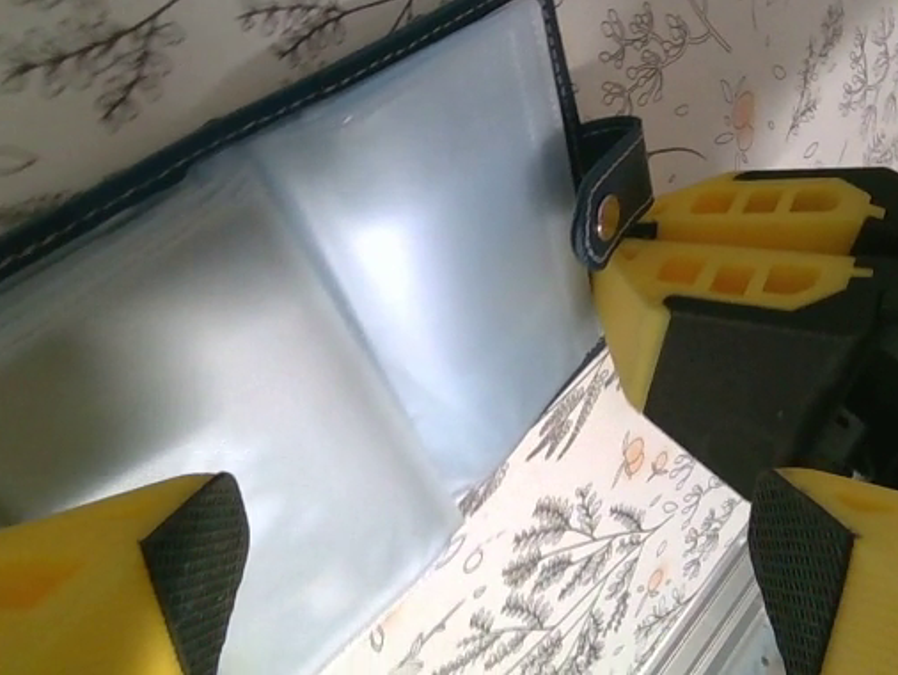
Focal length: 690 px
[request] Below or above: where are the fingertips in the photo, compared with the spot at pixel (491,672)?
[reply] Above.
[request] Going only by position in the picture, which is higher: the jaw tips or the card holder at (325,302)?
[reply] The card holder at (325,302).
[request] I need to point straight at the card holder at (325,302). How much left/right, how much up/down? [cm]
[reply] 2.9 centimeters to the left, 1.2 centimeters up.
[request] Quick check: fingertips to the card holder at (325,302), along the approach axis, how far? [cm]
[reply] 3.3 centimeters.
